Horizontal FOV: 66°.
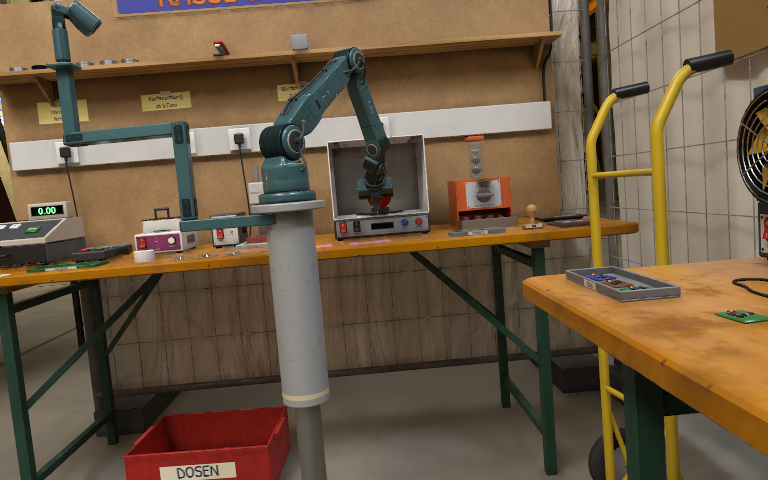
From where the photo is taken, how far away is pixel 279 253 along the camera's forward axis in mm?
1398

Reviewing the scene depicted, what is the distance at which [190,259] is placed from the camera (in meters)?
1.761

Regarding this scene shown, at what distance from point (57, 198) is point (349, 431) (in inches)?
57.79

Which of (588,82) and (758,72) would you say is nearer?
(758,72)

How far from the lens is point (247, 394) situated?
286.5 cm

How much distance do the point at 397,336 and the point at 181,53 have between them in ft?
4.761

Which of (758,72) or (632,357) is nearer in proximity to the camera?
(632,357)

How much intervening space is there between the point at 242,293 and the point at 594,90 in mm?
36800

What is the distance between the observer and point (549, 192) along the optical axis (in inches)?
94.94

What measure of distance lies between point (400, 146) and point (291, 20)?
0.664 meters

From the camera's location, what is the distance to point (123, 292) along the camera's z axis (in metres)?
2.523

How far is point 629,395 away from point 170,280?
7.197ft

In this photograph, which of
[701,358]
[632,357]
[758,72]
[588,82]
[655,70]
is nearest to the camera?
[701,358]

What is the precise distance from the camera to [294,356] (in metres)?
1.415

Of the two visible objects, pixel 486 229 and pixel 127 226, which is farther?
pixel 127 226

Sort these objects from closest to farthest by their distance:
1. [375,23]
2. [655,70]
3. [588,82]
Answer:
[655,70] < [375,23] < [588,82]

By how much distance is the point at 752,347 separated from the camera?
51.1 centimetres

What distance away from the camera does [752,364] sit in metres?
0.469

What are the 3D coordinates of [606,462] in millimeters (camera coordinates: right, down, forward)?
(611, 611, 1632)

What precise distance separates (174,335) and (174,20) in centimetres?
128.4

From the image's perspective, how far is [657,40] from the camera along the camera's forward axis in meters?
2.021

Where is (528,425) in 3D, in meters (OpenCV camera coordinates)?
(0.546, 0.700, 2.243)

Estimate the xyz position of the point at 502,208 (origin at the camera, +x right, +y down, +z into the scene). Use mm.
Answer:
(435, -116, 2181)
